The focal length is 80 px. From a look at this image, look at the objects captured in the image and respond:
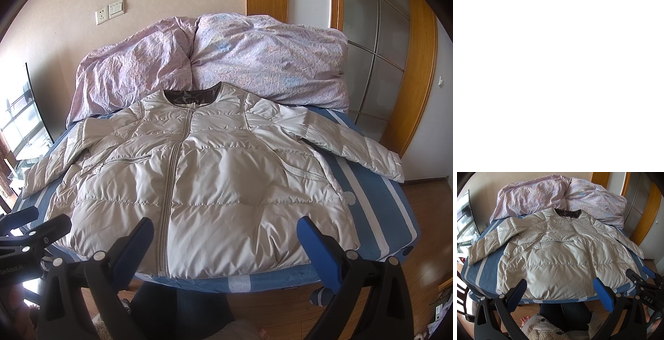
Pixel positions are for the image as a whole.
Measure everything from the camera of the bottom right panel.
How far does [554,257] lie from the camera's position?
8.65 inches

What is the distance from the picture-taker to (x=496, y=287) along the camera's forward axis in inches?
7.10

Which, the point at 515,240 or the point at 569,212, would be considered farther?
the point at 569,212

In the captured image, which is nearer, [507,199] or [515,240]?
[515,240]

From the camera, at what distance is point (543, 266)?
20.3cm

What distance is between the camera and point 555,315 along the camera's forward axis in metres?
0.318

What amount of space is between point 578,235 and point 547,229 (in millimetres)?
138

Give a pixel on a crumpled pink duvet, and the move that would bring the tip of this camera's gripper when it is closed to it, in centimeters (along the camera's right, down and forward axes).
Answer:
(560, 195), offset (0.2, -45.7, 30.8)

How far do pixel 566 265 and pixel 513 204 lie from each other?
0.551 m

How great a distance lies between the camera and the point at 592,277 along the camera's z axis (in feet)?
0.688

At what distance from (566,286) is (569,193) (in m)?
0.602

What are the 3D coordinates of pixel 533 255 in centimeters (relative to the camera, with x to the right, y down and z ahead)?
(-7.9, 0.0, 22.3)

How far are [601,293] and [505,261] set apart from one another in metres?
0.263

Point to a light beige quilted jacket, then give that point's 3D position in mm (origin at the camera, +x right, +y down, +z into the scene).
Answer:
(555, 255), at (-14, -3, 225)

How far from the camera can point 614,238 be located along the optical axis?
0.359 metres

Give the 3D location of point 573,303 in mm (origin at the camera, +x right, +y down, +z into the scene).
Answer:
(72, 259, 374)

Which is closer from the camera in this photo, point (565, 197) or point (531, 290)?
point (531, 290)

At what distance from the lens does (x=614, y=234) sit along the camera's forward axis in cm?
37.8

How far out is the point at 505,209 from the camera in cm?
40.7
